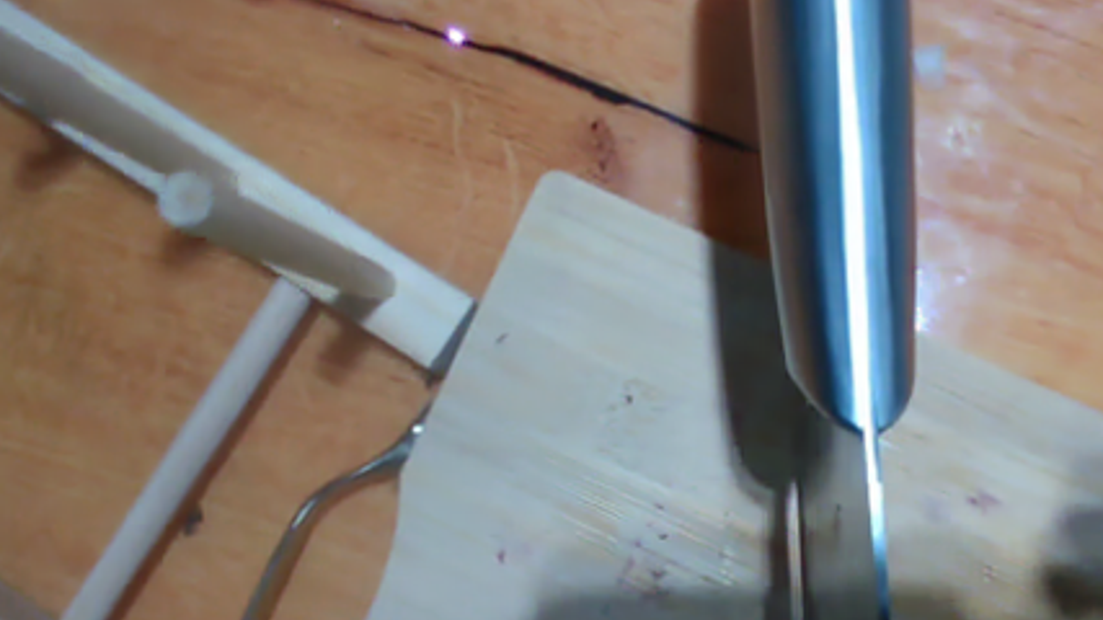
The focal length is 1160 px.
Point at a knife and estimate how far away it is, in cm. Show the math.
Pixel: (830, 9)
Edge pixels: (787, 350), (913, 344)
Span in the image = sqrt((913 - 787)**2 + (350 - 344)**2) = 126 px
Physical span ~ 2.0 cm
Depth = focal length * physical span / span in the image = 1160 * 2.0 / 126 = 18.4 cm
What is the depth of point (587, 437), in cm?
26.2
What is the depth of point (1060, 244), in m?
0.275
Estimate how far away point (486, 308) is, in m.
0.263
